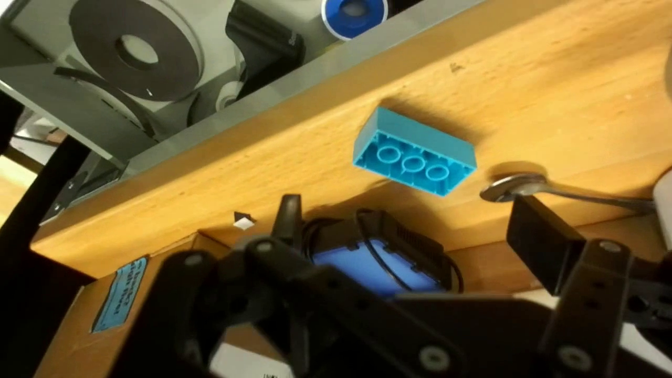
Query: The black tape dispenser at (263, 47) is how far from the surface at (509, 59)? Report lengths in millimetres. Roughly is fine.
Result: 204 millimeters
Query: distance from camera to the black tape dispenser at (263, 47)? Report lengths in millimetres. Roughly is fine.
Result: 327 millimeters
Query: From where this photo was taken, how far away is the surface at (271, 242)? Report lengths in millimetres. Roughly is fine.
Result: 117 millimeters
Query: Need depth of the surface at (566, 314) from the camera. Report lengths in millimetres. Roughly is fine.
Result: 80 millimeters
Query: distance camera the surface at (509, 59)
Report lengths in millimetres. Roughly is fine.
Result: 205 millimeters
